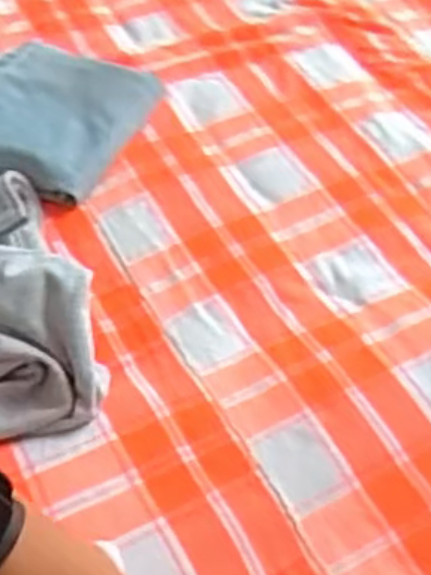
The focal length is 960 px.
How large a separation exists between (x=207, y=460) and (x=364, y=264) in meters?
0.29

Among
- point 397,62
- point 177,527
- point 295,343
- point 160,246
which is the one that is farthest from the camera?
point 397,62

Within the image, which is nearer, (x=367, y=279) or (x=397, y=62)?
(x=367, y=279)

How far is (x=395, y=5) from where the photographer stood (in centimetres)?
132.9

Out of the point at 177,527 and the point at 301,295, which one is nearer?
the point at 177,527

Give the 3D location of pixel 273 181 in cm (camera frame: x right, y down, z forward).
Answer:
(6.7, -11.9, 111.0)

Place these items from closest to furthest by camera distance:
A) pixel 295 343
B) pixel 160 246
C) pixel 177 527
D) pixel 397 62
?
pixel 177 527 → pixel 295 343 → pixel 160 246 → pixel 397 62

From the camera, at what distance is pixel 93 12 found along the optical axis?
53.33 inches

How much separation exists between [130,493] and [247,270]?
0.30 m

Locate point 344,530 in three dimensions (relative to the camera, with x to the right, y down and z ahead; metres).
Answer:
(0.104, 0.196, 0.757)

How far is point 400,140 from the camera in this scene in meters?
1.12

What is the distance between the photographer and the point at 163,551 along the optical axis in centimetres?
75.0

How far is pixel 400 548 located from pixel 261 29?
780 mm

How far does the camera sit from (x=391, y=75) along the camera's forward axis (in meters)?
1.22

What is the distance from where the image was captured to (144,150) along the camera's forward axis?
3.776 feet

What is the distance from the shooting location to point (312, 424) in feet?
2.73

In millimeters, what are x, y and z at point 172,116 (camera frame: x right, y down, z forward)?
(-49, -204, 1196)

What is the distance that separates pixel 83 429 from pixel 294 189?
0.40m

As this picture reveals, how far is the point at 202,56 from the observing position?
4.195ft

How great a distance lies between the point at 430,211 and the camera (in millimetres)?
1051

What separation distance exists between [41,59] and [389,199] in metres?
0.45

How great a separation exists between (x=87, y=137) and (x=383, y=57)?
1.355 feet
